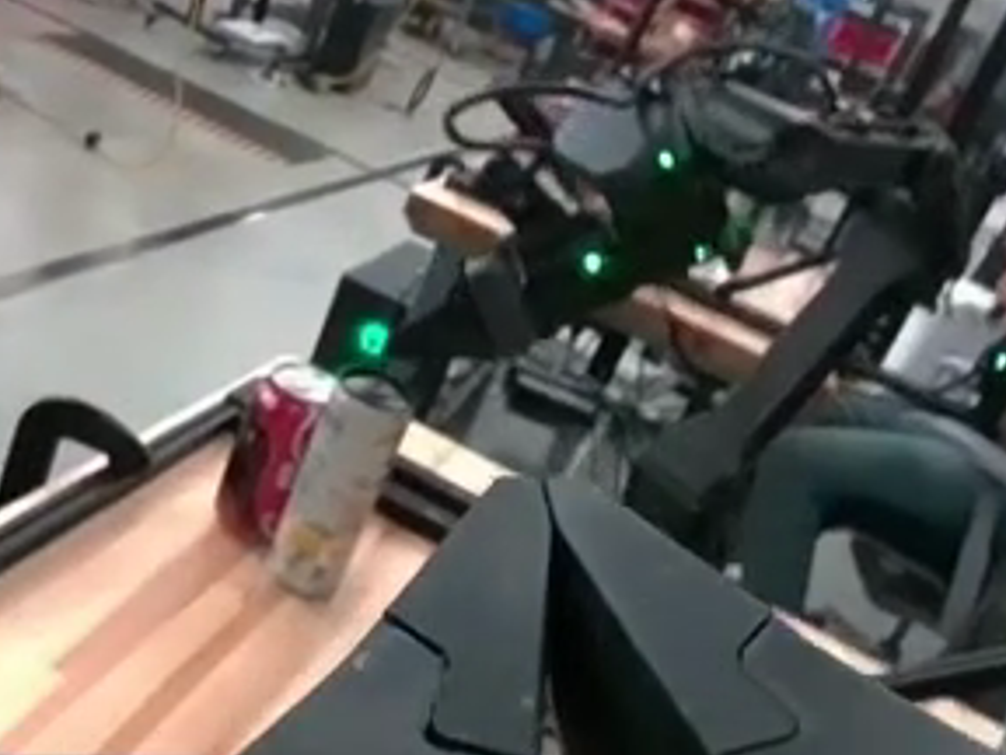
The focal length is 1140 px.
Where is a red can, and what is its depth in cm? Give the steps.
Position in the image: (291, 393)
Endpoints: (232, 532), (302, 364)
Size in the image = √((302 - 232)² + (532 - 364)²) = 182 px
Actual size ≈ 13.3 cm
Distance from the camera = focal length × actual size / size in the image = 1140 × 13.3 / 182 = 83.3 cm
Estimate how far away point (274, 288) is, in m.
3.636
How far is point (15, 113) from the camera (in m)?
4.170
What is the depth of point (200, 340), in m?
3.100
